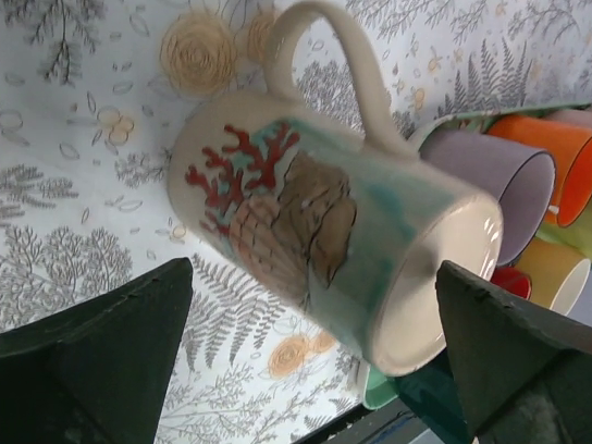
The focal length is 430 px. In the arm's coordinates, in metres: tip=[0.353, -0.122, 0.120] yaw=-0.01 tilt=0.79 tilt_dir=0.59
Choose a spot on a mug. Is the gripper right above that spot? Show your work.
Mug: at (332, 214)
Where the gripper would land: (310, 265)
Gap right in the image: about 0.008 m
Gap up in the image: about 0.018 m
Image right, in the arm's axes = (cos(yaw), sin(yaw)) = (cos(-0.01), sin(-0.01)) = (1.000, -0.010)
Image up, in the arm's axes = (-sin(yaw), cos(yaw)) = (0.010, 1.000)
Move = gap right * image right + gap up * image up = 0.008 * (1.000, -0.010) + 0.018 * (0.010, 1.000) = (0.008, 0.018) m
Goal = tip + move = (0.353, -0.122) + (0.008, 0.018) = (0.361, -0.104) m
Length of the move = sqrt(0.008^2 + 0.018^2) = 0.01970 m
Lined up (within 0.02 m)? 0.01970 < 0.02, so yes
